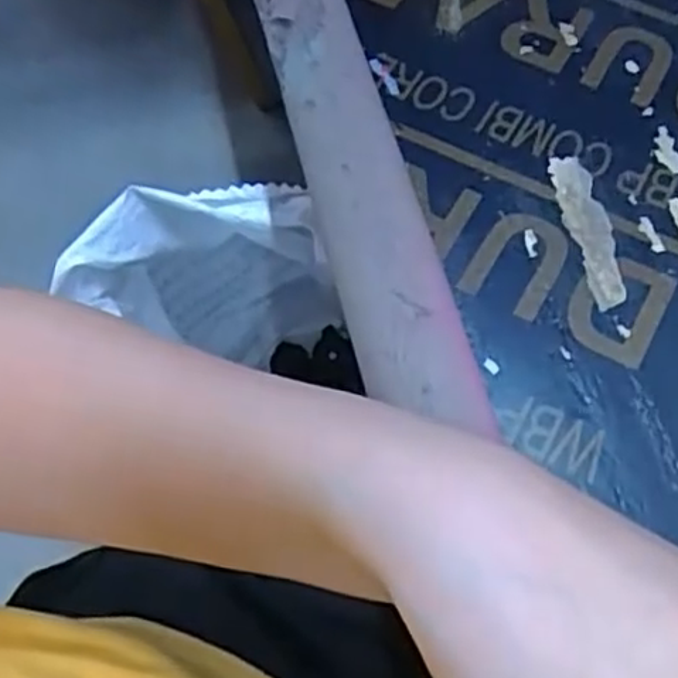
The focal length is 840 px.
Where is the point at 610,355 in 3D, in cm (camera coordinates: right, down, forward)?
(8.3, 0.5, 24.6)

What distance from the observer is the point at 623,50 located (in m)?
0.294

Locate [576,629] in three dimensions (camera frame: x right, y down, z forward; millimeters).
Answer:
(44, 53, 152)

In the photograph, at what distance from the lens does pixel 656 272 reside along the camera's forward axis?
10.10 inches

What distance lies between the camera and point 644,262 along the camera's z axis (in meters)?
0.258

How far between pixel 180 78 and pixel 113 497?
1.229 metres

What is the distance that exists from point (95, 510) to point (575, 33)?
23.2cm

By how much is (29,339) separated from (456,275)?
139mm

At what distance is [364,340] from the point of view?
0.253 m

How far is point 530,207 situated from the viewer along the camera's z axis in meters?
0.273

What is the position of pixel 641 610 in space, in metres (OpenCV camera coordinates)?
(0.057, 0.051, 0.154)

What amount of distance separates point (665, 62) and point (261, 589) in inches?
11.17

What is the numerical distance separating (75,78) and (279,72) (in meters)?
1.221

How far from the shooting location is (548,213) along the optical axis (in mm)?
271

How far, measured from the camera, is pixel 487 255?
0.875ft

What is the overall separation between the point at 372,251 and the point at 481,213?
4.2cm

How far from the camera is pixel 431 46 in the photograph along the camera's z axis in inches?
12.14

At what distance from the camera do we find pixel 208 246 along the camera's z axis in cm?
60.9
